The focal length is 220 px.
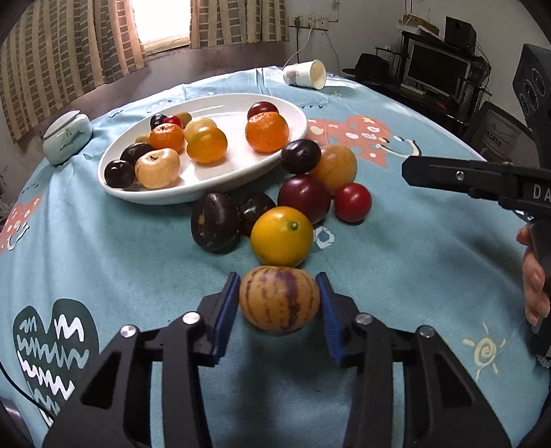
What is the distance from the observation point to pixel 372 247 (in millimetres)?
151

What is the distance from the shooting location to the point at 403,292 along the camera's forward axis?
12.5 centimetres

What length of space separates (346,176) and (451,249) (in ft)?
0.38

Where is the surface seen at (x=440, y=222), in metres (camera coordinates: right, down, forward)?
(0.156, -0.001, 0.164)

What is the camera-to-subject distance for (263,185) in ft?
0.64

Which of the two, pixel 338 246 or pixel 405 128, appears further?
pixel 405 128

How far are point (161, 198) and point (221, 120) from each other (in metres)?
0.20

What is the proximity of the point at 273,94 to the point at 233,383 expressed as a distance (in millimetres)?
431

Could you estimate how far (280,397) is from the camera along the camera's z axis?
0.289 feet

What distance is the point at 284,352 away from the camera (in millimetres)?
106

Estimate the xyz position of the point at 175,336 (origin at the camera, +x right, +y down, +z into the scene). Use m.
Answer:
(-0.035, 0.040, 0.064)

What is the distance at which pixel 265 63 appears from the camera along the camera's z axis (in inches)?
35.77

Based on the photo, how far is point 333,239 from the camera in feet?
0.52

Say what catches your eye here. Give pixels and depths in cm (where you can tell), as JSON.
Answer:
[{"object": "tipped paper cup", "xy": [307, 74], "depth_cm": 38.2}, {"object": "pale lidded jar", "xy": [65, 138]}, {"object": "white oval plate", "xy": [220, 188], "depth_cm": 15.6}, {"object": "tan fruit", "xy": [335, 167], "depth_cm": 16.3}, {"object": "yellow-orange fruit", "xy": [281, 236], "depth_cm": 11.8}, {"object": "red fruit", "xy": [352, 202], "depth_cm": 15.3}]

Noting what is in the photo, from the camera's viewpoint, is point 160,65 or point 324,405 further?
point 160,65

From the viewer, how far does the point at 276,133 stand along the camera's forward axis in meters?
0.20

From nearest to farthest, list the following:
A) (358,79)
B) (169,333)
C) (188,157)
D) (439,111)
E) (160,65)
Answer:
1. (169,333)
2. (188,157)
3. (439,111)
4. (160,65)
5. (358,79)

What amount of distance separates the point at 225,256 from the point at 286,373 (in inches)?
3.42
